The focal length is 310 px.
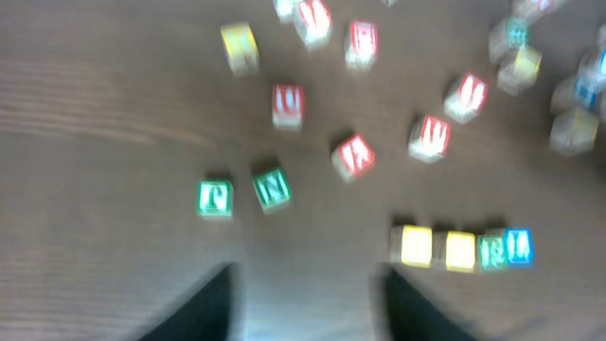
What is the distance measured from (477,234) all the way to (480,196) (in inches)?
1.73

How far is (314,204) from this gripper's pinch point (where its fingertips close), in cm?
22.9

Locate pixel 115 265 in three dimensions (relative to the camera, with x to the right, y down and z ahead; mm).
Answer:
(-177, 88, 284)

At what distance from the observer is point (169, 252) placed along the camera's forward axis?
293 millimetres

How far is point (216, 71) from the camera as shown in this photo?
0.34 metres

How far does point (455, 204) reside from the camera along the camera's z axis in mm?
346

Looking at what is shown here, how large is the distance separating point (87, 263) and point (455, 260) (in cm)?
35.0

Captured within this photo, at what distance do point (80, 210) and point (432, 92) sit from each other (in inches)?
15.79

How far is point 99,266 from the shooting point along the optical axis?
0.28m

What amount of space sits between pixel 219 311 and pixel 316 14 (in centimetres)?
33.3

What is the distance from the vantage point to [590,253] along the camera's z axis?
0.36 m

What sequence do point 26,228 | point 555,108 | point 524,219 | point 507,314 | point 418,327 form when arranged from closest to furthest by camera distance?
point 418,327
point 26,228
point 507,314
point 524,219
point 555,108

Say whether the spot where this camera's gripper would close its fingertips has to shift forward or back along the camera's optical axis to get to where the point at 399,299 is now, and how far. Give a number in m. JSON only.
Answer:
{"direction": "back", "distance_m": 0.023}

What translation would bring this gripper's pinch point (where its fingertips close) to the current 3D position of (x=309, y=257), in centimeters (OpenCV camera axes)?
(0.5, 5.3, 21.6)

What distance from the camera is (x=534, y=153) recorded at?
0.38 m

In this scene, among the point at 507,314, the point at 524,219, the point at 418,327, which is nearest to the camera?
the point at 418,327

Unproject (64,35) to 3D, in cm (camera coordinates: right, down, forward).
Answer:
(-25.7, -14.5, 32.5)

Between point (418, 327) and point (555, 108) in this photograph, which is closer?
point (418, 327)

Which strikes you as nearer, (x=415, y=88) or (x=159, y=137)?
(x=159, y=137)

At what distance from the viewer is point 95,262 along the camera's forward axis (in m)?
0.28

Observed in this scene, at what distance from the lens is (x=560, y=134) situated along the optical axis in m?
0.37

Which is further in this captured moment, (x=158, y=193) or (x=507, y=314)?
(x=507, y=314)

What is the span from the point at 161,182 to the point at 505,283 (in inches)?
15.02

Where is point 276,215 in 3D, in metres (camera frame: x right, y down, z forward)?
(-0.029, 0.045, 0.316)

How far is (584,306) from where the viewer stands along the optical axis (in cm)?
34.2

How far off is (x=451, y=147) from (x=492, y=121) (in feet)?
0.23

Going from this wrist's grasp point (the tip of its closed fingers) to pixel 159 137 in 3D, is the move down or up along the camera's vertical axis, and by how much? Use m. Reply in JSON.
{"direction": "up", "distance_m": 0.068}
